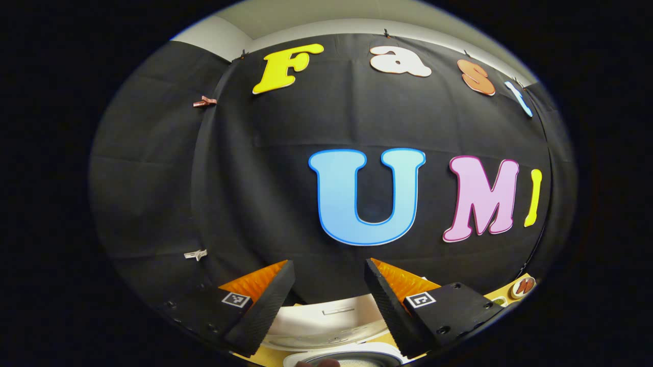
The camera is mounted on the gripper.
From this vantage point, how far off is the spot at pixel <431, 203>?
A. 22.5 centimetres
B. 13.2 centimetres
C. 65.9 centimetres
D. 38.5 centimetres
D
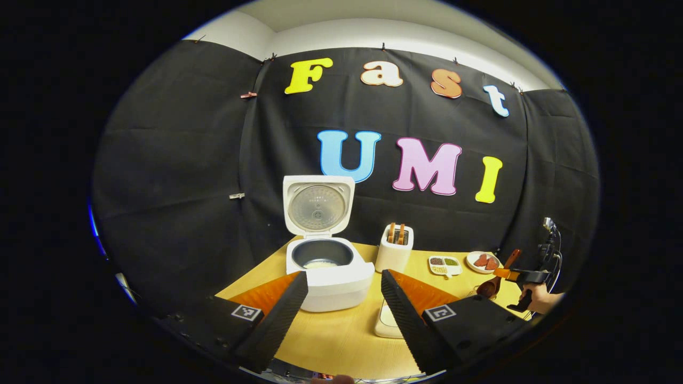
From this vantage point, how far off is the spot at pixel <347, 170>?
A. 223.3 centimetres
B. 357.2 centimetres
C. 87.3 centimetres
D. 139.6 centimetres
C
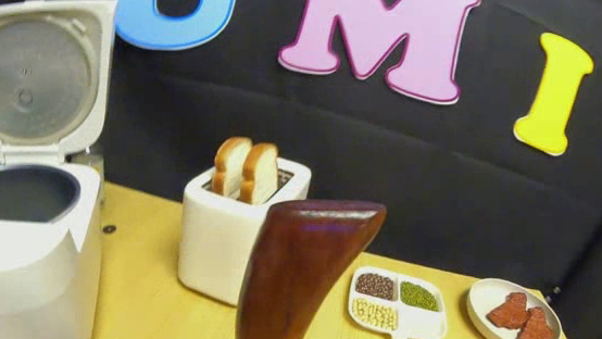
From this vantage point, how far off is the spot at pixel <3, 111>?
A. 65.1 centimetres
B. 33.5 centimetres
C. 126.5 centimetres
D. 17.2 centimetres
B
